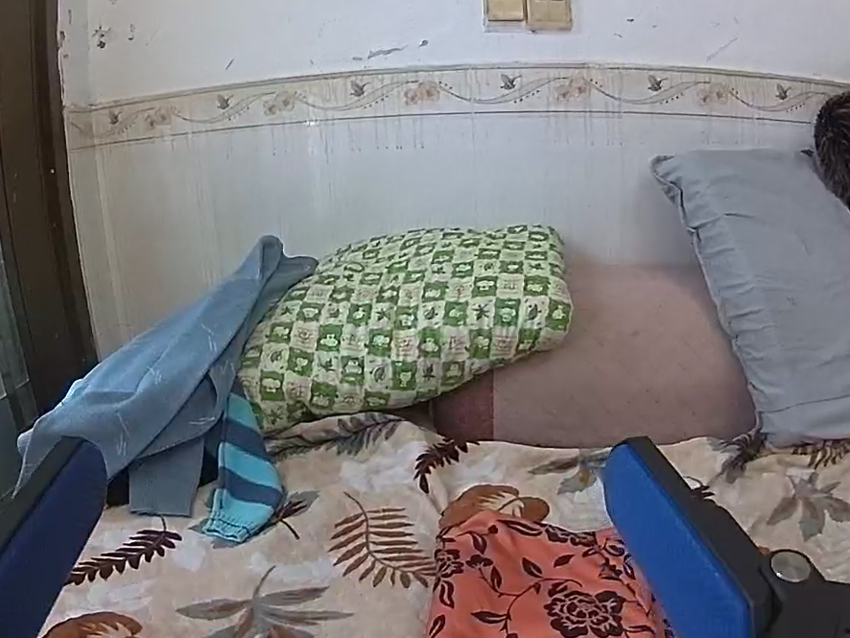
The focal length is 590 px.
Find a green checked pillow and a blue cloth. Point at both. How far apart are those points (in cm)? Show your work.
Green checked pillow: pixel (398, 319), depth ≈ 86.8 cm
Blue cloth: pixel (148, 406), depth ≈ 73.7 cm
Gap in the image plane ≈ 35.6 cm
Depth gap = 86.8 - 73.7 = 13.1 cm
Total distance = √(gap in the image plane² + depth gap²) = √(35.6² + 13.1²) = 37.9 cm
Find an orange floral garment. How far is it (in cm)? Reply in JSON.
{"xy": [547, 631], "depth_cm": 44.0}
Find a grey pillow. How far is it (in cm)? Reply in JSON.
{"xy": [824, 341], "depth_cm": 67.7}
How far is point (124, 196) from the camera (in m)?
1.35
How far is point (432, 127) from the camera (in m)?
1.14
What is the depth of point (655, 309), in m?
0.89
